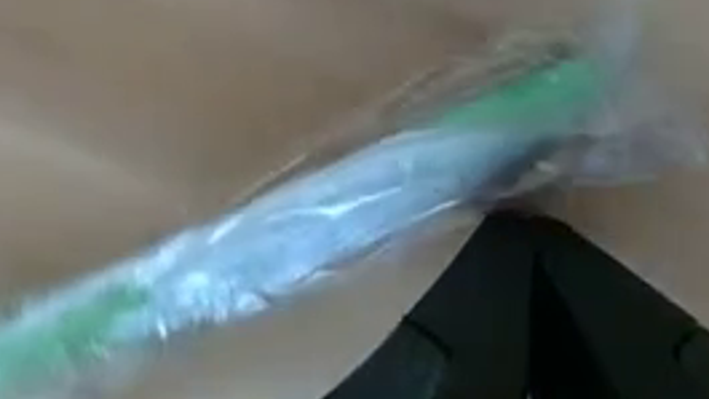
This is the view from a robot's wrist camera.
The spot at [622, 295] or the spot at [319, 202], farther from camera? Answer: The spot at [319, 202].
Please determine how far apart the spot at [694, 199] and the spot at [274, 247] are. A rough figure will do. Answer: Approx. 2 inches.
Depth-wise, which is further back, the spot at [694, 199] or the spot at [94, 285]? Answer: The spot at [94, 285].
Check: the green toothbrush near [258, 236] nearer than 2 inches to camera? Return a boolean. Answer: False
Need depth of the spot at [274, 247] from the camera. A rough figure will do. Answer: Approx. 5 inches.
What distance is the spot at [284, 215] from the camera at? A rough figure will do. Answer: Approx. 5 inches.
How far is the spot at [622, 295] from the green toothbrush near [258, 236]? A rough figure will do. Answer: Approx. 2 inches.
